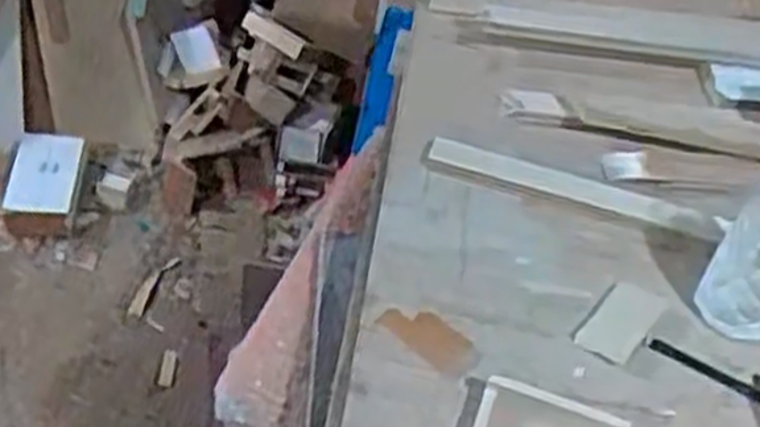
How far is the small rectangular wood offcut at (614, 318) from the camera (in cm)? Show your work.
Edge pixels: (646, 290), (594, 355)
Real size ≈ 5.7 cm
Size in pixels = √((646 - 594)² + (355 - 290)²) = 83 px
Focal length ≈ 1020 px
Distance from the camera = focal length · real size / size in pixels = 1020 · 5.7 / 83 = 70.0 cm
